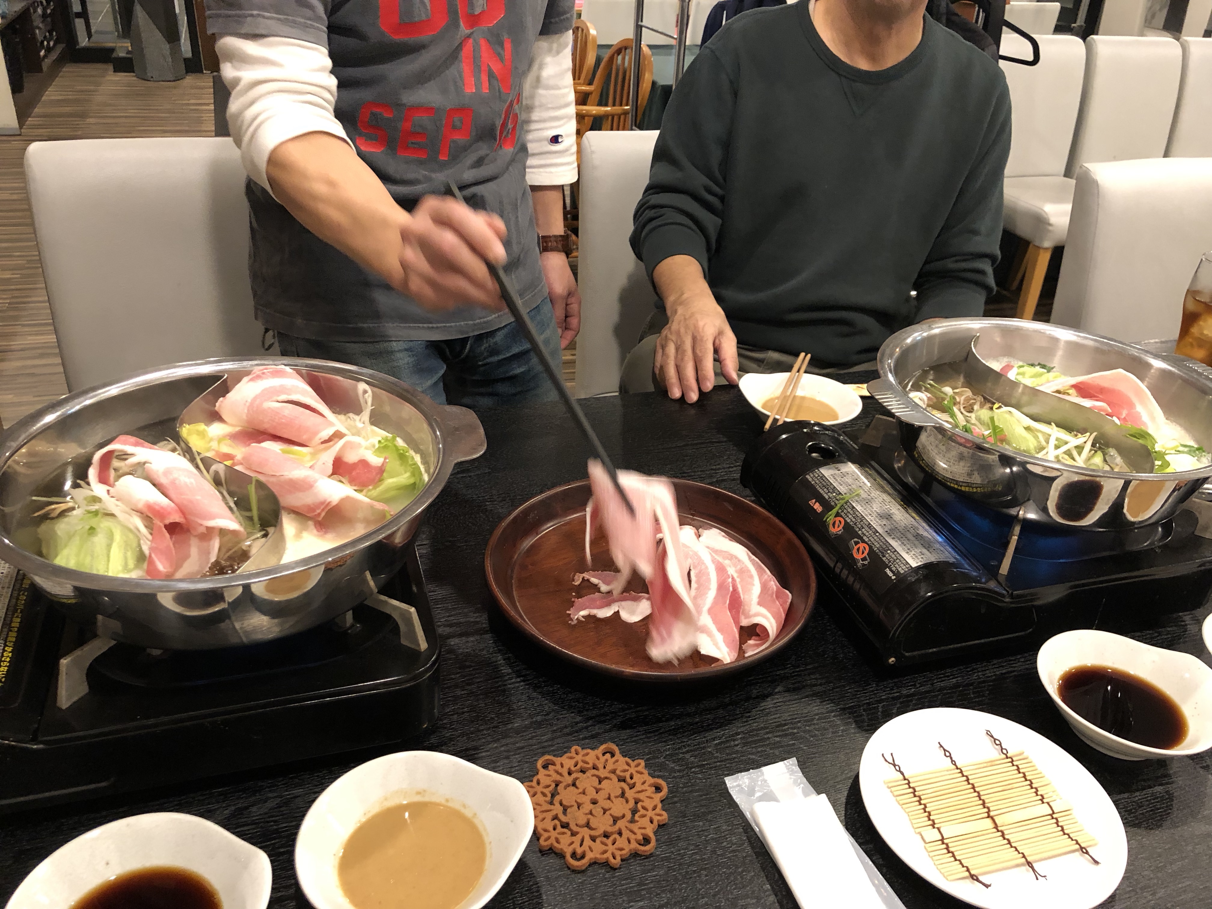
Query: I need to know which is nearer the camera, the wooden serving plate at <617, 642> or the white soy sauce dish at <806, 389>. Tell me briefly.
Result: Should be the wooden serving plate.
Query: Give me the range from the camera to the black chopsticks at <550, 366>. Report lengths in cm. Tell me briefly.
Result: Roughly 78.0 centimetres.
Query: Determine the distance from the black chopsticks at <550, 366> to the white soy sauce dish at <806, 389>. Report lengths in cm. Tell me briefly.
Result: Straight line: 48.1 centimetres.
